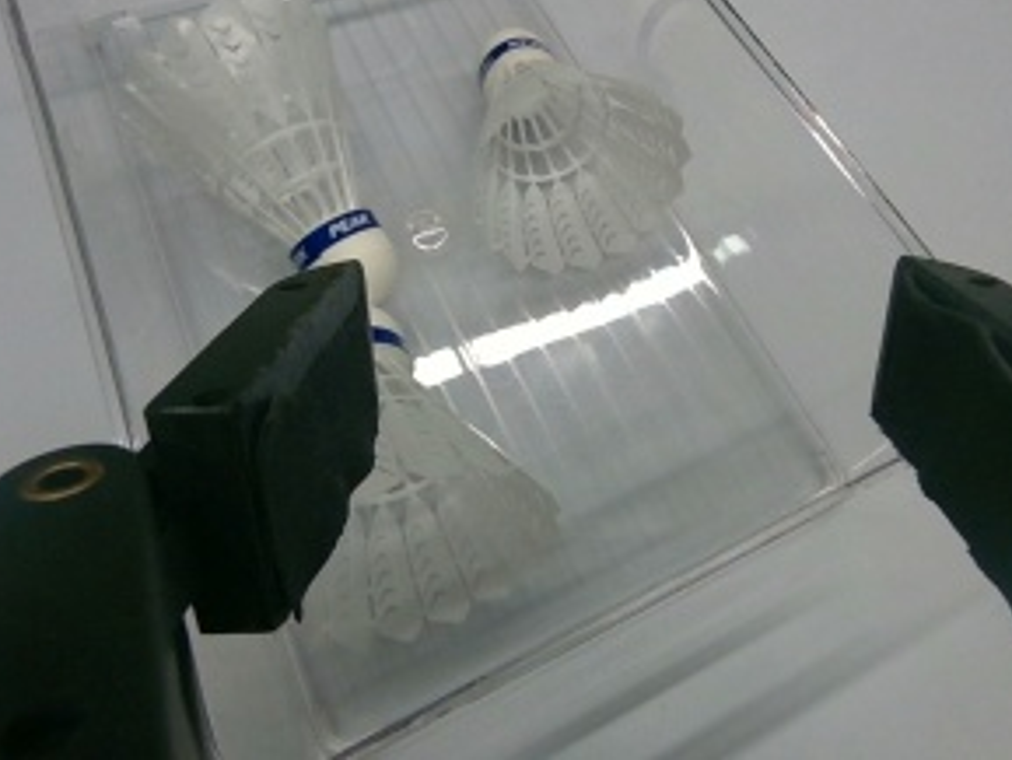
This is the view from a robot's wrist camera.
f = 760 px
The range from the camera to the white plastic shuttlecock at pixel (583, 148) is 24.5 cm.
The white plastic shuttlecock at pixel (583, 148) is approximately 6.6 cm in width.
